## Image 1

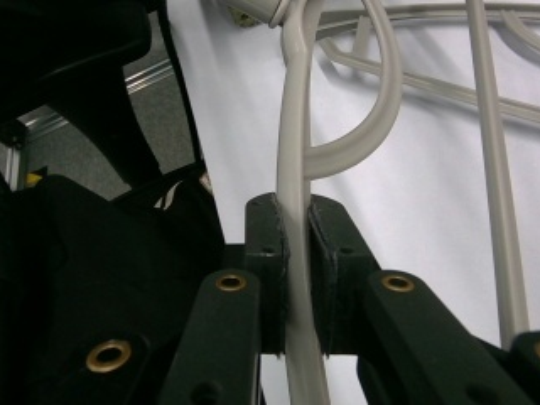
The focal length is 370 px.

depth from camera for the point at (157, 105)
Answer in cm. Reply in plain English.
The point at (157, 105) sits about 131.1 centimeters away.

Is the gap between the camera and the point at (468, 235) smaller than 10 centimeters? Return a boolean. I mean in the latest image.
False

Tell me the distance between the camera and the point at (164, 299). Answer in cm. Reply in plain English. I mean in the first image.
29.0 centimeters or so.

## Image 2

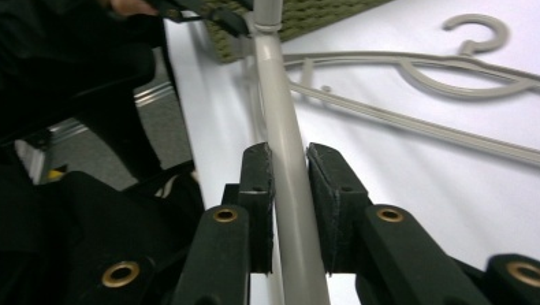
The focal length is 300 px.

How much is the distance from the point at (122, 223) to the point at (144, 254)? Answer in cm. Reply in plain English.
About 4.5 centimeters.

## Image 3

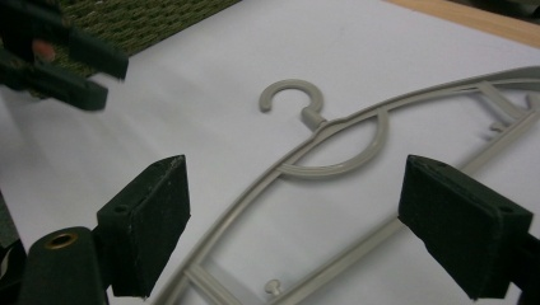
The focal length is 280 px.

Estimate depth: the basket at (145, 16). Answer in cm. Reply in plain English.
The depth is 34.7 centimeters.

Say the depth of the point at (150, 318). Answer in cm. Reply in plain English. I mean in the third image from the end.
Estimated at 27.5 centimeters.

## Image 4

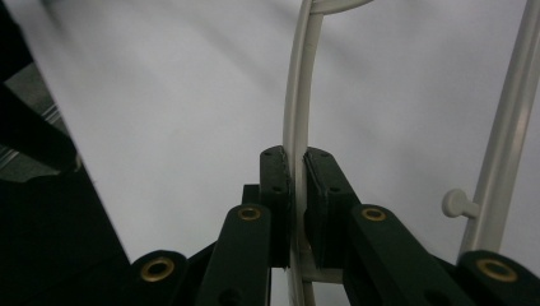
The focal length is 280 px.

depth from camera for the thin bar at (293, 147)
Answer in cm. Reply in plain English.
About 9.6 centimeters.

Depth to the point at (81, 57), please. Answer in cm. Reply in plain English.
About 25.6 centimeters from the camera.

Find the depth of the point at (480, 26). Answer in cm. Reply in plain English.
Close to 16.3 centimeters.

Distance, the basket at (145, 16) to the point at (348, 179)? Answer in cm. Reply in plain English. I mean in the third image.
About 31.8 centimeters apart.

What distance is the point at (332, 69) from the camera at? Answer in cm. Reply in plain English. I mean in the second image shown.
Around 35.0 centimeters.

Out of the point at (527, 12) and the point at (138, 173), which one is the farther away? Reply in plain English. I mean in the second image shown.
The point at (138, 173) is more distant.

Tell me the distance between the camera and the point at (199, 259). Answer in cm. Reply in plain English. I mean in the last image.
It's roughly 6.4 centimeters from the lens.

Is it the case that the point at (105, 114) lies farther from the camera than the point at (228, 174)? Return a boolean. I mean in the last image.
True

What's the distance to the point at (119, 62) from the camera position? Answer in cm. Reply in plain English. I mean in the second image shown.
Its depth is about 38.6 centimeters.

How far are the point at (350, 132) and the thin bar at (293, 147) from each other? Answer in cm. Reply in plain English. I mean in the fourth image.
The distance is about 7.7 centimeters.

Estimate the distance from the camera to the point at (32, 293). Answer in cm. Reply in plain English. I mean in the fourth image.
Approximately 20.5 centimeters.

